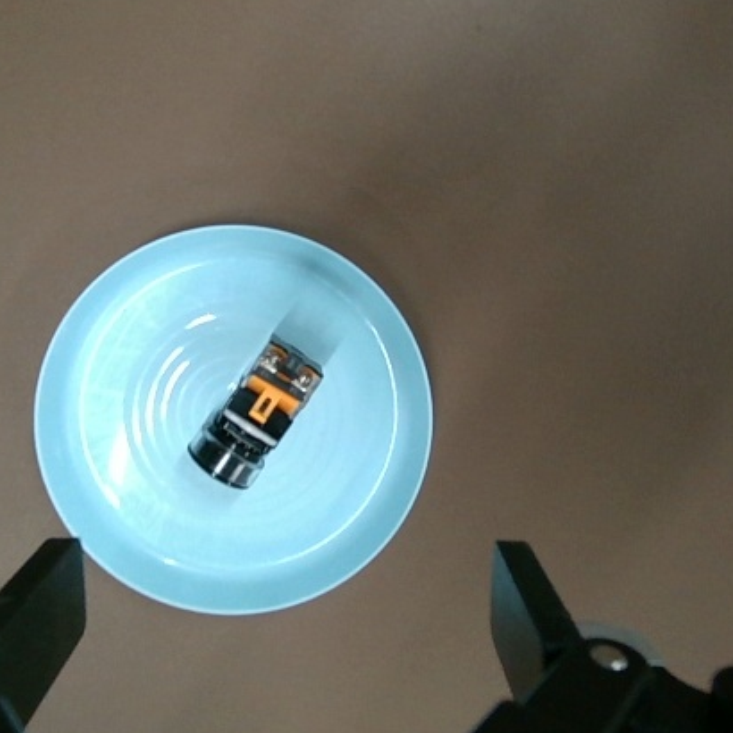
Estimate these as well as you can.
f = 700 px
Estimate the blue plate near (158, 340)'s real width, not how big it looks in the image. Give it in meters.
0.186 m

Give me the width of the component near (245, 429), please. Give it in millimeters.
29 mm

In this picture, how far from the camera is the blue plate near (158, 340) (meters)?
0.332 m

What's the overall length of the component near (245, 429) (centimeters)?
6.7 cm

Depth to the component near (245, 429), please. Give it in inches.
12.0 in

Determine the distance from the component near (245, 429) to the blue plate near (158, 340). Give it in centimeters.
6.5 cm

